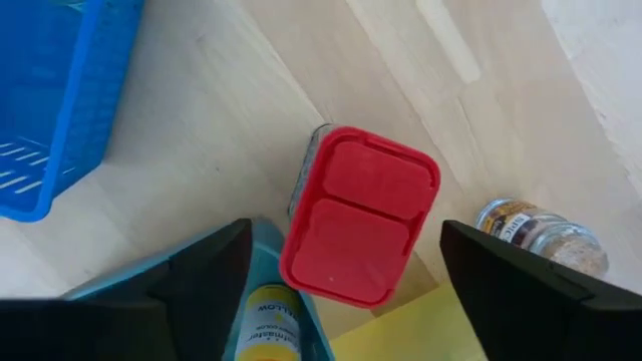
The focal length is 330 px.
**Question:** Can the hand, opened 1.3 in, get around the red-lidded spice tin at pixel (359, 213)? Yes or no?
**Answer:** no

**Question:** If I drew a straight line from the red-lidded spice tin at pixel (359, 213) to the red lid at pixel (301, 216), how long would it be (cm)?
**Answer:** ~2.2 cm

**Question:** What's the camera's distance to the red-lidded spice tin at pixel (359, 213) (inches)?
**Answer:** ~4.8 in

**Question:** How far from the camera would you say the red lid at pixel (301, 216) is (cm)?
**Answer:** ~12.1 cm

